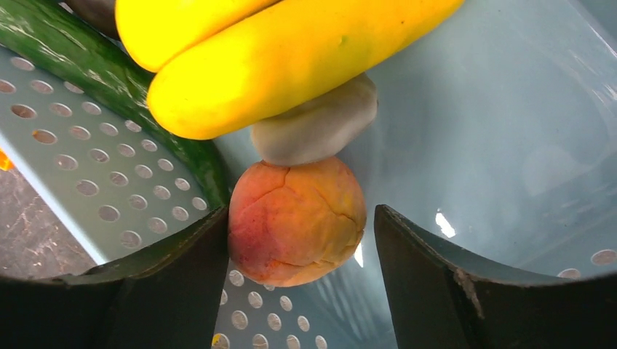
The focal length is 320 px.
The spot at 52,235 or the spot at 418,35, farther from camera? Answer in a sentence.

When the spot at 52,235 and the spot at 418,35 are compared by camera distance, the farther is the spot at 52,235.

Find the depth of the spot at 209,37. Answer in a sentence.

The spot at 209,37 sits 11.4 centimetres from the camera.

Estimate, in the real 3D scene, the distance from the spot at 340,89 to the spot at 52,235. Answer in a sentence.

Going straight from the spot at 340,89 to the spot at 52,235 covers 27.1 centimetres.

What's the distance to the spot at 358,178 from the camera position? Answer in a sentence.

The camera depth at the spot at 358,178 is 17.2 centimetres.

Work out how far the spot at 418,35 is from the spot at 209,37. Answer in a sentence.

The distance separating the spot at 418,35 and the spot at 209,37 is roughly 7.9 centimetres.

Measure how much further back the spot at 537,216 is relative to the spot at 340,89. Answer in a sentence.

Behind the spot at 340,89, at a greater camera distance, sits the spot at 537,216, by 2.8 centimetres.

